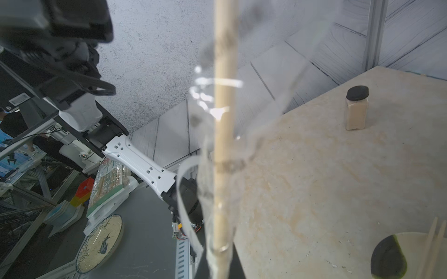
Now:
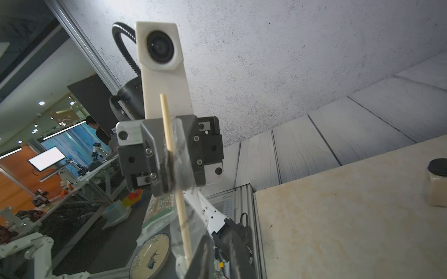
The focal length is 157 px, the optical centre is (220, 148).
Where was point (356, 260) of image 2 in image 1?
[296, 186]
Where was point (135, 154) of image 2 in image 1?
moved
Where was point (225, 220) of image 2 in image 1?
[176, 177]
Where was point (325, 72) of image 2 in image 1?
[262, 12]
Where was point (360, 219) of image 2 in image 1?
[299, 153]
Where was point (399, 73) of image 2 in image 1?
[325, 14]
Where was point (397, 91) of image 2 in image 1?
[325, 34]
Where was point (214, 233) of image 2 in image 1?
[163, 193]
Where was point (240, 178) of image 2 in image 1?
[194, 142]
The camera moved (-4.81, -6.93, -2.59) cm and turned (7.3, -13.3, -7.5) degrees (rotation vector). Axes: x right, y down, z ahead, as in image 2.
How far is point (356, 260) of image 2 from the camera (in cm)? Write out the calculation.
Match in image 1: (296, 186)
Lens distortion: small, but non-square pixels can throw off triangulation
Estimated depth ≈ 35.4 cm
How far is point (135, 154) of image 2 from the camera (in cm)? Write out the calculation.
Match in image 1: it moved, so can't triangulate
Estimated depth ≈ 14.3 cm
